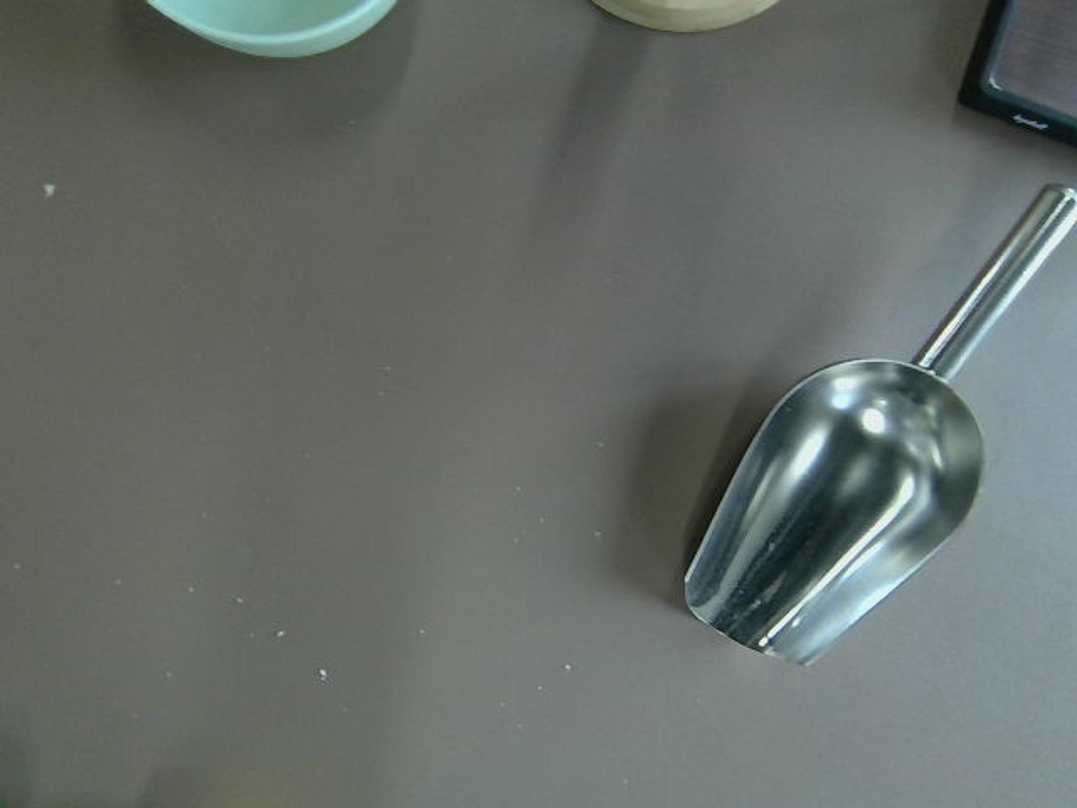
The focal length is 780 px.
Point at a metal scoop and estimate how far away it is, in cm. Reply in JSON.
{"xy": [859, 475], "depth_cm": 34.6}
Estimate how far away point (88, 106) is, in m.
0.353
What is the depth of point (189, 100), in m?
0.355
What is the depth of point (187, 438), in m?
0.355
